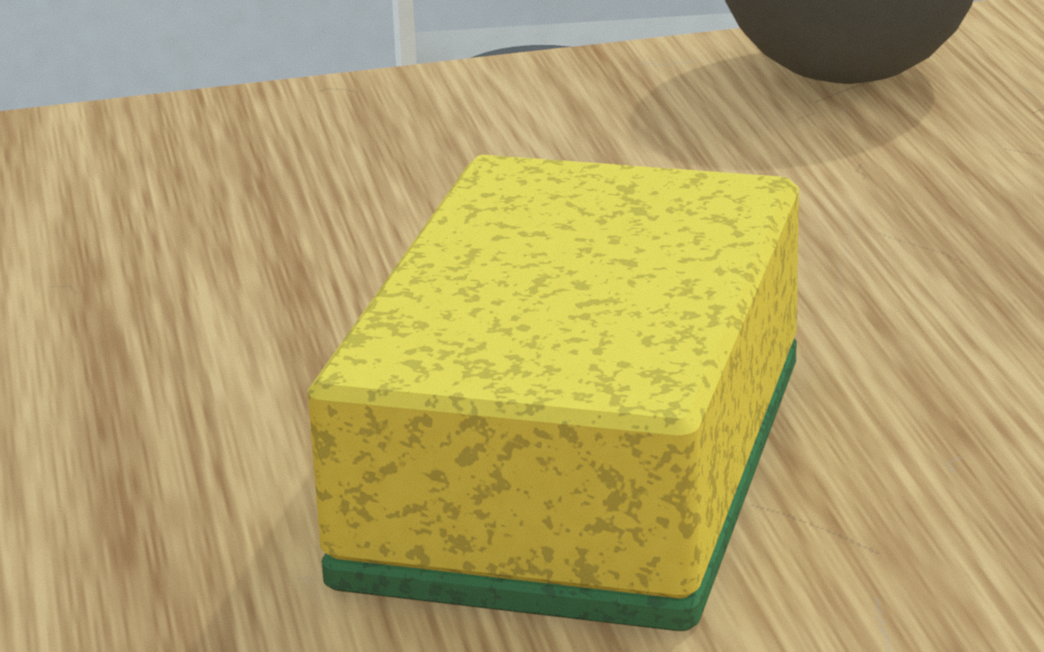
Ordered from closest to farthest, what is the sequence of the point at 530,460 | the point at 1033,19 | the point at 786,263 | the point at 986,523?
1. the point at 530,460
2. the point at 986,523
3. the point at 786,263
4. the point at 1033,19

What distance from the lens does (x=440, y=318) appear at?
458 mm

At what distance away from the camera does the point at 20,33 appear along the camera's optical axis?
2.928m

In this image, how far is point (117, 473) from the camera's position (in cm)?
49.5

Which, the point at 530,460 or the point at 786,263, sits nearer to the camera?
the point at 530,460

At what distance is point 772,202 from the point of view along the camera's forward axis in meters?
0.498

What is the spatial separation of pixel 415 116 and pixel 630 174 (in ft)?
0.486

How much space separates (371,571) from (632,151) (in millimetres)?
201

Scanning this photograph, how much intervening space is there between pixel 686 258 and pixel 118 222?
0.572 ft

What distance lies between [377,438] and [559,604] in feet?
0.139

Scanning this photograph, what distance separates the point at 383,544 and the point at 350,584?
11 mm

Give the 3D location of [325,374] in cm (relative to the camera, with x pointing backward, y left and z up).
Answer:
(-44.1, 3.3, -0.8)

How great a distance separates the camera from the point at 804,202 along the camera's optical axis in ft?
1.955

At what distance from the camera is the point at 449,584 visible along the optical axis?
1.467 ft

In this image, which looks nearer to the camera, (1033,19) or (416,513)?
(416,513)

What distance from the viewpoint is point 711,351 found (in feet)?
1.455

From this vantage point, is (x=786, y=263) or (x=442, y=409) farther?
(x=786, y=263)

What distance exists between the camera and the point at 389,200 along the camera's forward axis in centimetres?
60.5

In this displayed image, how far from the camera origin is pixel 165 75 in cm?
296.5

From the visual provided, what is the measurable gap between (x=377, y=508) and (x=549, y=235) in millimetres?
71

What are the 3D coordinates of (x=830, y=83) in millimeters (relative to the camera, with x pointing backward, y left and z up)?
(-661, -78, 62)

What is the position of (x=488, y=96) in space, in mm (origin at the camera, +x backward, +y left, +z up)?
(-661, 9, 58)

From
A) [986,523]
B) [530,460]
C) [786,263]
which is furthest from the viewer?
[786,263]
